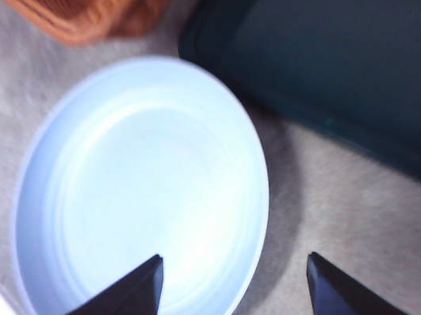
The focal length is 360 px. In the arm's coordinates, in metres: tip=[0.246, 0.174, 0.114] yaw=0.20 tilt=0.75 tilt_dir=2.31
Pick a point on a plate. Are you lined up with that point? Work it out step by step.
Plate: pixel (134, 196)
Spot straight below the gripper: (304, 267)
Error right in the image: about -0.122 m
Error up in the image: about 0.050 m
Image right, in the arm's axes = (cos(yaw), sin(yaw)) = (cos(0.20), sin(0.20)) = (0.980, 0.199)
Image up, in the arm's axes = (-sin(yaw), cos(yaw)) = (-0.199, 0.980)
Move = error right * image right + error up * image up = -0.122 * (0.980, 0.199) + 0.050 * (-0.199, 0.980) = (-0.130, 0.025) m
Target = tip + move = (0.246, 0.174) + (-0.130, 0.025) = (0.116, 0.199) m
Length of the move = sqrt((-0.130)^2 + 0.025^2) = 0.132 m
Lined up (within 0.02 m)? 0.132 >= 0.02, so no
